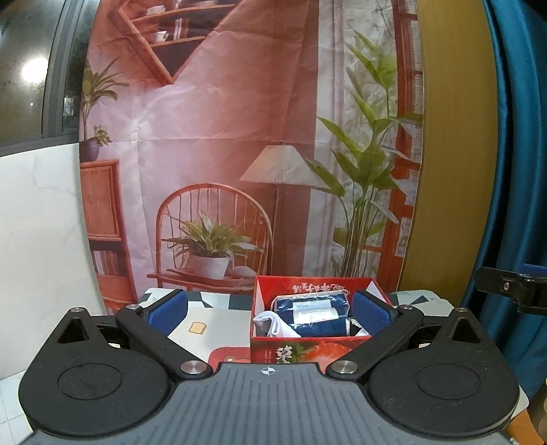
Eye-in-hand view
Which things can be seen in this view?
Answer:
Red box, folded fabric, plants, chair, lamp, curtains, gripper
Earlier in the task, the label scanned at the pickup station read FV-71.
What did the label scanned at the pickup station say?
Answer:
FV-71
What's the z-distance of the point @ column 312, row 313 from the camera in cm?
Answer:
around 48.4 centimetres
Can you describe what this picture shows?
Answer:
A two-fingered black gripper faces an open red box with blue and white fabric items in it, in a room with potted plants, a chair, a lamp and curtains behind.
Say the depth of pixel column 171, row 281. Answer in cm.
Answer:
around 87.7 centimetres
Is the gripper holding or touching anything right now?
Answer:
No, it doesn't appear to be holding anything.
Depth estimate for the point @ column 208, row 315, please. Answer in cm.
Answer:
around 64.0 centimetres
Report the depth value at the open red cardboard box @ column 259, row 348. Answer in cm.
Answer:
around 40.4 centimetres
